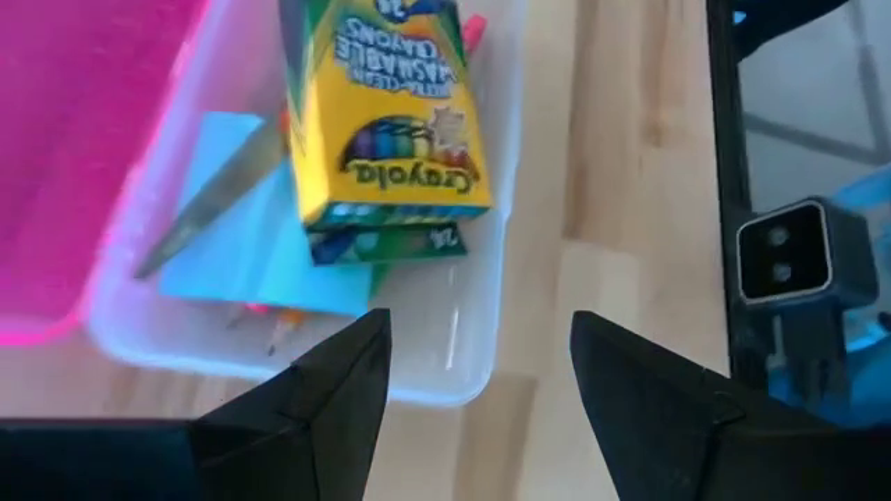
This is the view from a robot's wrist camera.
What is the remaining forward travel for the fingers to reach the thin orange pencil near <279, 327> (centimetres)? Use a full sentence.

Along the tool axis, the thin orange pencil near <279, 327> sits beyond the tool tip by 6.9 cm.

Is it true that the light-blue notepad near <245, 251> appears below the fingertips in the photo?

Nope.

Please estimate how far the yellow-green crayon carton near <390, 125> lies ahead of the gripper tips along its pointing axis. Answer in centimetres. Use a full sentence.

Depth-wise, along the approach, the yellow-green crayon carton near <390, 125> lies in front of the fingers by 6.4 cm.

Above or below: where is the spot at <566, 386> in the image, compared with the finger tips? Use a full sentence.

The spot at <566, 386> appears below the finger tips in the image.

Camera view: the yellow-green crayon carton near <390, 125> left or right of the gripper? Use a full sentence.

To bring the tool in line with the yellow-green crayon carton near <390, 125>, nudge it left.

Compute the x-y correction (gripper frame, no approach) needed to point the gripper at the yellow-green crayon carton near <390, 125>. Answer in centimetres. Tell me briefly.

Go 3.0 cm to the left and 4.4 cm up.

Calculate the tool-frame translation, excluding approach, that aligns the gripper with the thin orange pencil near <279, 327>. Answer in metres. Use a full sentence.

Move the gripper 0.081 m to the left and 0.037 m down.

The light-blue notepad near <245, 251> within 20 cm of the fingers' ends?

yep

